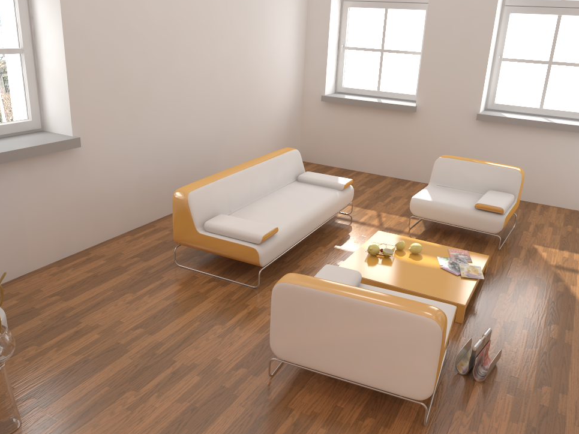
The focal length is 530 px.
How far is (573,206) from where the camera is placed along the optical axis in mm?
6296

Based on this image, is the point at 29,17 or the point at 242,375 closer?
the point at 242,375

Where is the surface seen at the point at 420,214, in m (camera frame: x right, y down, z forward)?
(1.31, -0.02, 5.30)

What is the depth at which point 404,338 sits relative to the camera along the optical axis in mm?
2615

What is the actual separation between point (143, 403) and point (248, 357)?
685mm

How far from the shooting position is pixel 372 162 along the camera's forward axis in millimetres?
7375

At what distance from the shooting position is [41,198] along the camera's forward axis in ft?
13.6

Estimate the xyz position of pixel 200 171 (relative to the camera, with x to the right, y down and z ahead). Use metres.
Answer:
(-0.98, -0.50, 5.85)

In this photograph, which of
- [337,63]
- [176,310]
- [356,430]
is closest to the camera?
[356,430]

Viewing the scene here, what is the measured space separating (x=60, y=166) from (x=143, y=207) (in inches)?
41.9

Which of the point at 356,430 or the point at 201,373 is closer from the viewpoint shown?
the point at 356,430

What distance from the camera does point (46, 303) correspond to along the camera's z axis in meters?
3.77

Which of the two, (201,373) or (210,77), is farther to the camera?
(210,77)

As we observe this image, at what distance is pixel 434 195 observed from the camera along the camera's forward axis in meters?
5.38

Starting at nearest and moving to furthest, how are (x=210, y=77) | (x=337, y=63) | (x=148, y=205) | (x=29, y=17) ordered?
(x=29, y=17), (x=148, y=205), (x=210, y=77), (x=337, y=63)

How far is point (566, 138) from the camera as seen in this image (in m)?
6.13

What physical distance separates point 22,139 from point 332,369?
9.72 feet

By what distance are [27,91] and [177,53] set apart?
1.48 metres

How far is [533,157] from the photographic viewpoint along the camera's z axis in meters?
6.36

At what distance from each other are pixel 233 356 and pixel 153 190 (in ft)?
8.15

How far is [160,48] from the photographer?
16.2 ft

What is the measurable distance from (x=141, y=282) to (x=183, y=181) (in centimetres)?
175

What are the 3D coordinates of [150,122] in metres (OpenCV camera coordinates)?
(-1.31, -0.89, 5.03)
